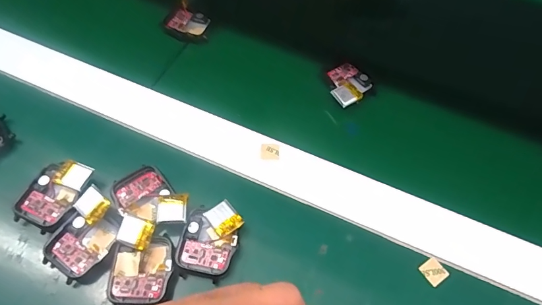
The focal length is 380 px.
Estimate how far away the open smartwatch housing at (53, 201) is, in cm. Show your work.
Edge pixels: (77, 161), (30, 223)
Actual size ≈ 5.4 cm
Size in the image = √((77 - 30)² + (223 - 161)²) = 78 px
Distance from the camera = focal length × actual size / size in the image = 380 × 5.4 / 78 = 26.3 cm
